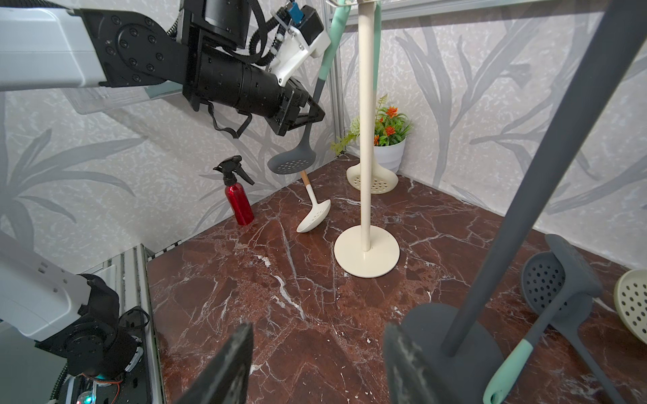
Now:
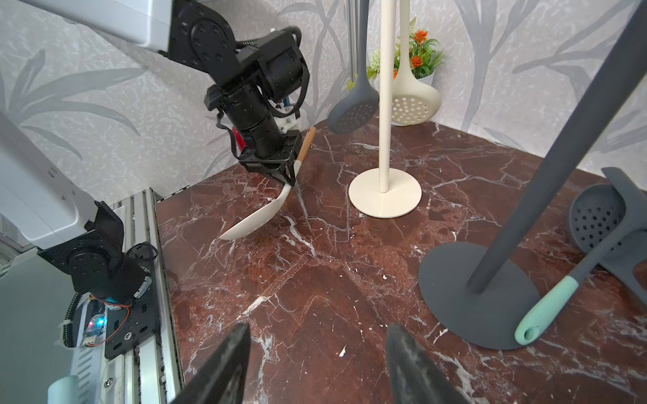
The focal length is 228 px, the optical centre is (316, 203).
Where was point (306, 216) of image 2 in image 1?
[295, 276]
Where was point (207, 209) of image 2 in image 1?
[198, 268]
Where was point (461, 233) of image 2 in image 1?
[435, 293]
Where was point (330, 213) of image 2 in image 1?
[318, 272]
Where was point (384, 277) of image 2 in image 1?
[368, 340]
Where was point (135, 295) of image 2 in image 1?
[126, 369]
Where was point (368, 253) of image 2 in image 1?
[353, 315]
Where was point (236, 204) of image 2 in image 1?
[227, 263]
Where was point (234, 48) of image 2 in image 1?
moved
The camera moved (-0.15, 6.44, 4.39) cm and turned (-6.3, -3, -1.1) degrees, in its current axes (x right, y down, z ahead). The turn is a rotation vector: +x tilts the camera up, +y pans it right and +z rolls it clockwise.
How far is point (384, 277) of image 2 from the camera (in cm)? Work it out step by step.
Same point in image 1: (368, 340)
Lens distortion: small, but non-square pixels can throw off triangulation
Depth by eye ≈ 33.8 cm
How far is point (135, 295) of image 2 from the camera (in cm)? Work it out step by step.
Same point in image 1: (126, 369)
Lens distortion: small, but non-square pixels can throw off triangulation
Depth by eye ≈ 36.9 cm
